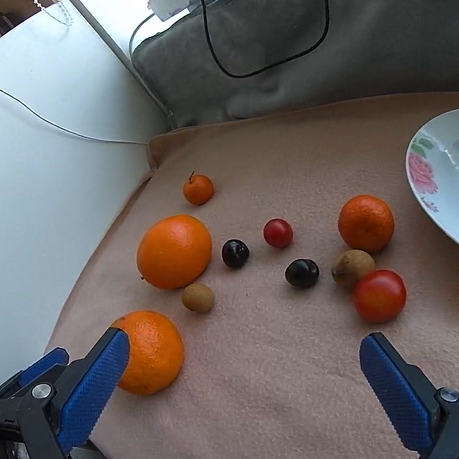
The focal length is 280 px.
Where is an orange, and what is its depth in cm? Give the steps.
Position in the image: (175, 250)
Edge pixels: (146, 280), (202, 223)
Apparent size = sqrt((202 - 146)^2 + (280 - 223)^2) = 80 px
True size: about 7.4 cm
Distance = focal length * true size / apparent size = 280 * 7.4 / 80 = 25.9 cm
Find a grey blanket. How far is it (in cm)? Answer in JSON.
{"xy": [398, 41], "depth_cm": 18.8}
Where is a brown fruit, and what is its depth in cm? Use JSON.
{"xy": [353, 264], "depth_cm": 17.2}
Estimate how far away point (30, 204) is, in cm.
31.2
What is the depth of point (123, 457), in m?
0.182
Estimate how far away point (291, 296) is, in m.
0.205
